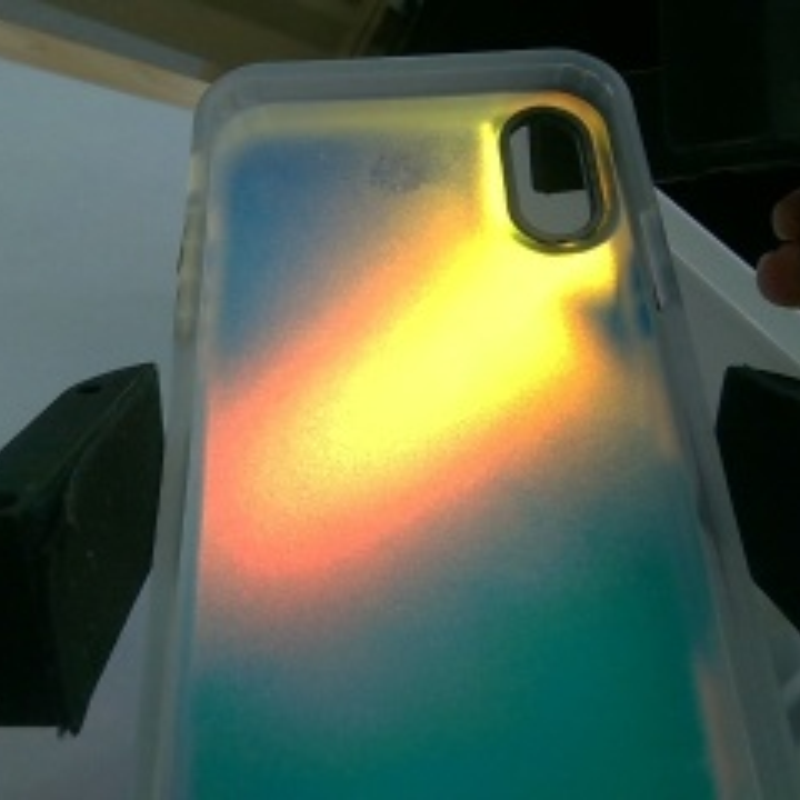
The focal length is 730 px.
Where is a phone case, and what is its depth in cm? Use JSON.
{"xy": [445, 625], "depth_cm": 7.6}
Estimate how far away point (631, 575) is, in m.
0.079
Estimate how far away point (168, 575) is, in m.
0.079
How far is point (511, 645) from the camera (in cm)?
7.5
